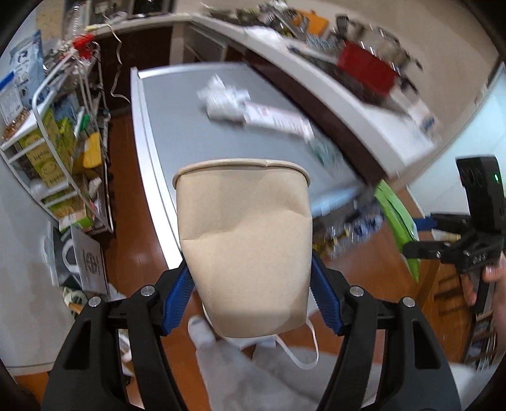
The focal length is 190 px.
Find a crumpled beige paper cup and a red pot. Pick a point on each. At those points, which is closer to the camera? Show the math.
Crumpled beige paper cup: pixel (243, 240), depth ≈ 8.6 cm
Red pot: pixel (367, 68), depth ≈ 34.4 cm
Compare the depths: 8.6 < 34.4
Answer: crumpled beige paper cup
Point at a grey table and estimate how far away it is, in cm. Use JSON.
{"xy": [177, 107], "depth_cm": 34.1}
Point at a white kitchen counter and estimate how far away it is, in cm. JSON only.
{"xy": [348, 104], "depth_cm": 30.2}
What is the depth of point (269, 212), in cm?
8.9
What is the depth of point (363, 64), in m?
0.342
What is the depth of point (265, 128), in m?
0.350
